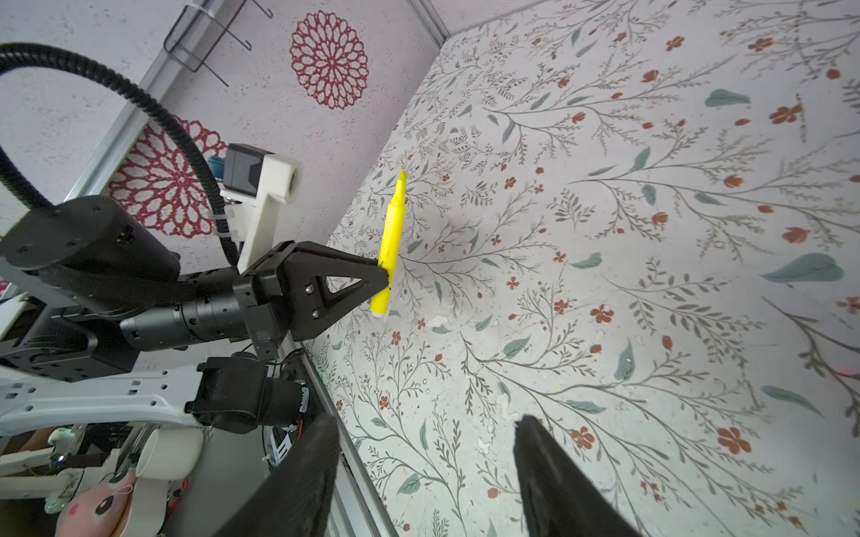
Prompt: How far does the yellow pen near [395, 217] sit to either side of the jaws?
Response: 2.3 centimeters to the left, approximately.

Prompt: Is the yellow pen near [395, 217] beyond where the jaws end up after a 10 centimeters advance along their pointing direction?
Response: yes

